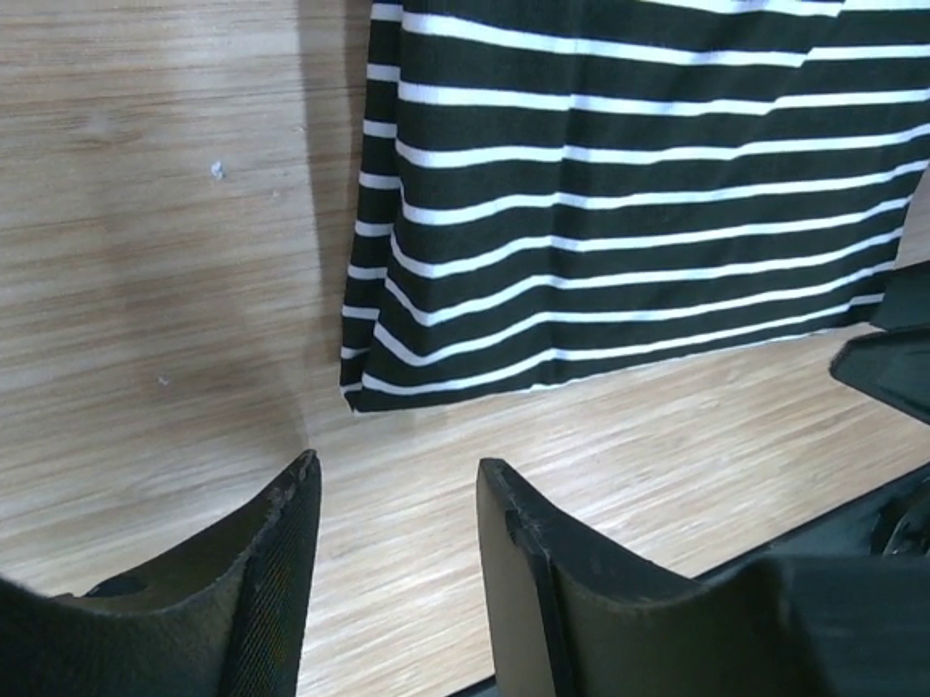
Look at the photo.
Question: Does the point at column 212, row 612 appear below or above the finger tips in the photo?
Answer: below

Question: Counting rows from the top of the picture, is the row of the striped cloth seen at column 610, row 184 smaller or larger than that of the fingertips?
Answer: smaller

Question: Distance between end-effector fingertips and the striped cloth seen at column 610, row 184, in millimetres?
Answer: 78

